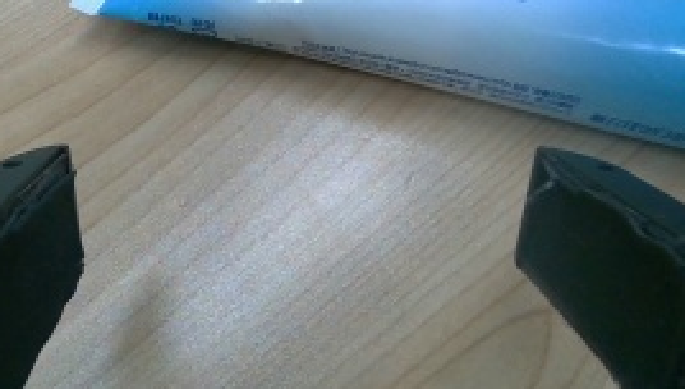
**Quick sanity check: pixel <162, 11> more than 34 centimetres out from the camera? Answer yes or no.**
no

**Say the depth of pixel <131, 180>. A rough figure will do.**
13 centimetres

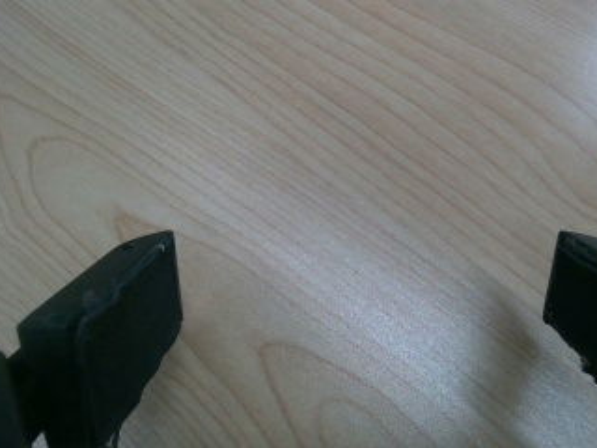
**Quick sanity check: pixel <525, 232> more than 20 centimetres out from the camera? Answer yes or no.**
no

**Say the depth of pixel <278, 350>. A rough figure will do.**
10 centimetres

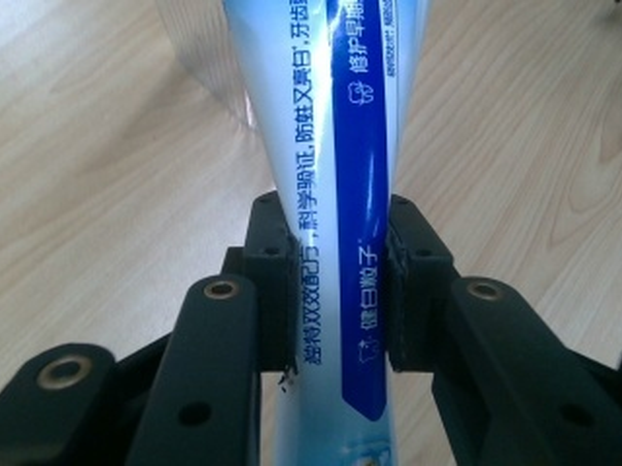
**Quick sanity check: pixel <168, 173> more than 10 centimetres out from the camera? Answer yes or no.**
yes

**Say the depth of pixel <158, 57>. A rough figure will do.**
26 centimetres

